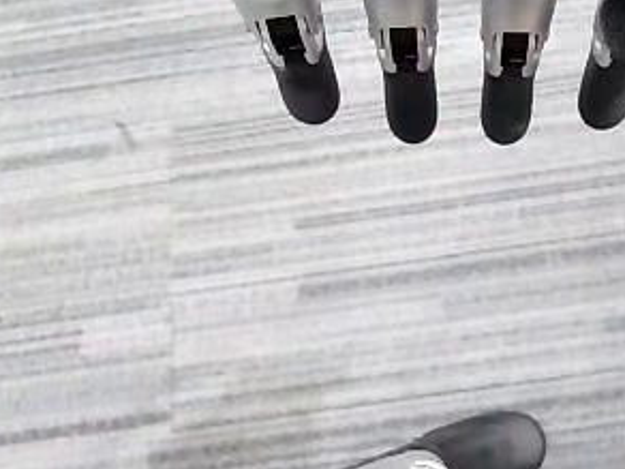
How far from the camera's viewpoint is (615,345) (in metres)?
0.525

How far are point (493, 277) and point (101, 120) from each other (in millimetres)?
444

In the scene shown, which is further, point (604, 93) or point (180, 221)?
point (180, 221)

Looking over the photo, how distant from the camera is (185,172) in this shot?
711 mm

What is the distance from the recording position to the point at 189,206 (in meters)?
0.697

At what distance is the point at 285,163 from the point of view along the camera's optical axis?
0.682 meters

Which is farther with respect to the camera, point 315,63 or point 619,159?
point 619,159

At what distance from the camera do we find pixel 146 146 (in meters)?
0.735

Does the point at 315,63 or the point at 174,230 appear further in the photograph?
the point at 174,230

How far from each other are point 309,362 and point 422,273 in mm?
133

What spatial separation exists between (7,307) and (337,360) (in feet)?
1.084

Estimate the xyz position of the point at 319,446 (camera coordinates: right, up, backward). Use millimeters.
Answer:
(7, -188, -576)

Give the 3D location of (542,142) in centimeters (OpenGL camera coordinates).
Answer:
(22.3, 9.2, -60.8)

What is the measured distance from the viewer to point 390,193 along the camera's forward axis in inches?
25.09

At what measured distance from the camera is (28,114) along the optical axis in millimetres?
792

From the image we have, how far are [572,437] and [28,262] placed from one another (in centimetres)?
55.2

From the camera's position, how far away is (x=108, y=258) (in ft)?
2.302

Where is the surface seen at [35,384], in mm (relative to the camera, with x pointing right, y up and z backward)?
(-249, -142, -677)

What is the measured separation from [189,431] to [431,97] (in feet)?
1.693

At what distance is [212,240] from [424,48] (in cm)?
54.2

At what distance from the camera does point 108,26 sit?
0.807m
